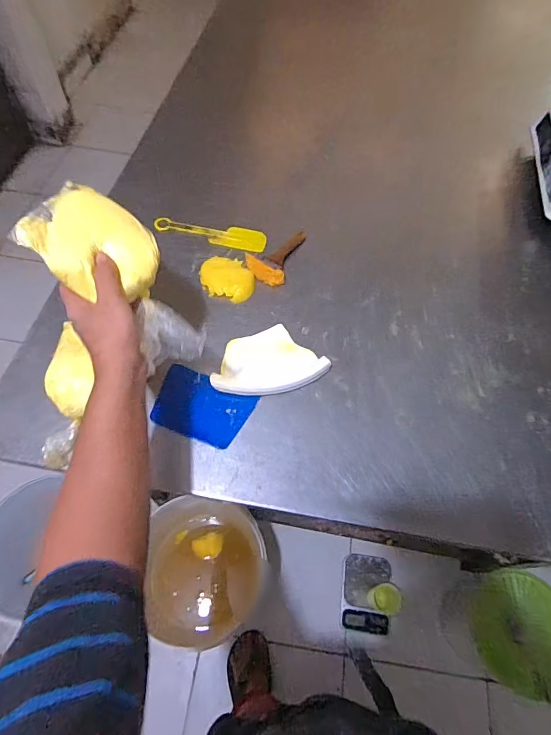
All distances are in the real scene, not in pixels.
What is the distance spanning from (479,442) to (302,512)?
0.872 ft

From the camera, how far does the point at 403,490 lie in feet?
1.683

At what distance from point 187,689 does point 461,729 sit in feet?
2.484

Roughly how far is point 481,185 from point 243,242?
60.2 cm

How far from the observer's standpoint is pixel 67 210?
0.399 m

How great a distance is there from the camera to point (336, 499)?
50.5 centimetres

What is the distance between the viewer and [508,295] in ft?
2.240

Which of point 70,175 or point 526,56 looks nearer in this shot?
point 526,56

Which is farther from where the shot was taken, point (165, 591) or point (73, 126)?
point (73, 126)

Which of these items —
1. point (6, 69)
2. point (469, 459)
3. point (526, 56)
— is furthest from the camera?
point (6, 69)

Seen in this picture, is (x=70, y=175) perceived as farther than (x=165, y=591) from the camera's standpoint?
Yes

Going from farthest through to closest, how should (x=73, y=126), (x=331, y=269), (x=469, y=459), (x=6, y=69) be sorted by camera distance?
(x=73, y=126)
(x=6, y=69)
(x=331, y=269)
(x=469, y=459)

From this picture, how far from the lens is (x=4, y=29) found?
1.764 metres

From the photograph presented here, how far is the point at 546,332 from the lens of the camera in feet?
2.128

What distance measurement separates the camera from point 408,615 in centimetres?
119.1

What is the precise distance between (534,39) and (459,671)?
7.201 ft

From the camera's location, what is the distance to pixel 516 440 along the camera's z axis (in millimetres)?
552

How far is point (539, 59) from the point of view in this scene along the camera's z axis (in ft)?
5.060

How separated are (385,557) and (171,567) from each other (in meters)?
0.649

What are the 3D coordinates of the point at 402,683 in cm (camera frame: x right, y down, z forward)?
(36.2, 89.6, 113.9)

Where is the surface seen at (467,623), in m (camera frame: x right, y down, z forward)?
(0.547, 0.731, 1.145)

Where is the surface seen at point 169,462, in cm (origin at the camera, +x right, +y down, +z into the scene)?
(-14.4, 12.8, 54.2)

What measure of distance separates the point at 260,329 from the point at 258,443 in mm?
180
